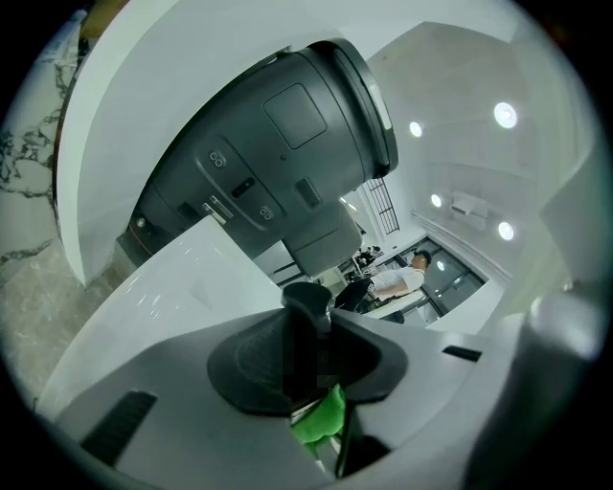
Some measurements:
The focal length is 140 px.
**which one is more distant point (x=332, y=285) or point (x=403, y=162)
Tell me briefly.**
Point (x=403, y=162) is more distant.

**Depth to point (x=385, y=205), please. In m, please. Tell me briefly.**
It's roughly 5.51 metres from the lens.

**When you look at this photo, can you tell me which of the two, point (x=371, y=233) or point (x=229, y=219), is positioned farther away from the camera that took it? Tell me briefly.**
Point (x=371, y=233), I'd say.

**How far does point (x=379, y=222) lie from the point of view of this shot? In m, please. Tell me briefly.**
Roughly 5.84 metres from the viewpoint.

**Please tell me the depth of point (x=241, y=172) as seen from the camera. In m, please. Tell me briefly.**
Close to 0.38 metres.

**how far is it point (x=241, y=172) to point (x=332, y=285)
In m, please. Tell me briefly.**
About 2.43 metres apart.

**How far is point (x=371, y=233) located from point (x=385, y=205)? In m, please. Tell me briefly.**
The distance is about 1.37 metres.

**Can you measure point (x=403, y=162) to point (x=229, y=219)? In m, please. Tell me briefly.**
I get 6.52 metres.

